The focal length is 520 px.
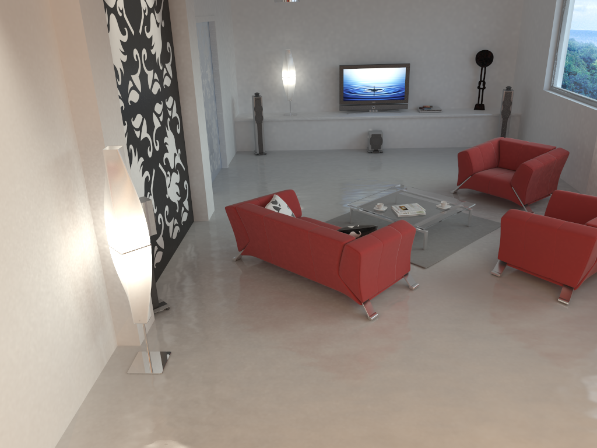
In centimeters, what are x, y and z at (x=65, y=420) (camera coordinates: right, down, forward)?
(-159, 134, 354)

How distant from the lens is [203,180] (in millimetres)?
6770

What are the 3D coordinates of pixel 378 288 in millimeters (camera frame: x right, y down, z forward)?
(747, 600, 4816)

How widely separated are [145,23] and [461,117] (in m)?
6.67

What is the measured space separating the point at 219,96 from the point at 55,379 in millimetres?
6305

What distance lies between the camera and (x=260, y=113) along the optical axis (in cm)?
976

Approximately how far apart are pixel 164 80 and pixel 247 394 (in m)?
3.66

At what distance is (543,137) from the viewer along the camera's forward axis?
29.0ft

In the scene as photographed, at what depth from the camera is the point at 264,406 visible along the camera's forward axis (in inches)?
145

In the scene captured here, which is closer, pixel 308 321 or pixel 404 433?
pixel 404 433

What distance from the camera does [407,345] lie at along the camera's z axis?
4.30 m

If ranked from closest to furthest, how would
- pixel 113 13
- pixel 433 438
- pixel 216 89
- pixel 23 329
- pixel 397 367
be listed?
pixel 23 329
pixel 433 438
pixel 397 367
pixel 113 13
pixel 216 89

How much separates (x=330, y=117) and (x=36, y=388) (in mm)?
7819

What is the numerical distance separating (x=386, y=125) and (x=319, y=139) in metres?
1.33

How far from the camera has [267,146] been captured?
33.9ft

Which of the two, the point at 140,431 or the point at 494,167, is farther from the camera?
the point at 494,167

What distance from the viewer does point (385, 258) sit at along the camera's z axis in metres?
4.75

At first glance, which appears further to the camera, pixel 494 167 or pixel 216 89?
pixel 216 89

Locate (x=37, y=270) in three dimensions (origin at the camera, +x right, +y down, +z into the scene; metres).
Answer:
(-1.62, 0.29, 3.22)

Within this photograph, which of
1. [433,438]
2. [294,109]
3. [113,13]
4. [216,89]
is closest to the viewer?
[433,438]

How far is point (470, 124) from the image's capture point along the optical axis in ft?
32.7

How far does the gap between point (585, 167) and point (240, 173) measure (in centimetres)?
535

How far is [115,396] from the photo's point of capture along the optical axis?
3.84m
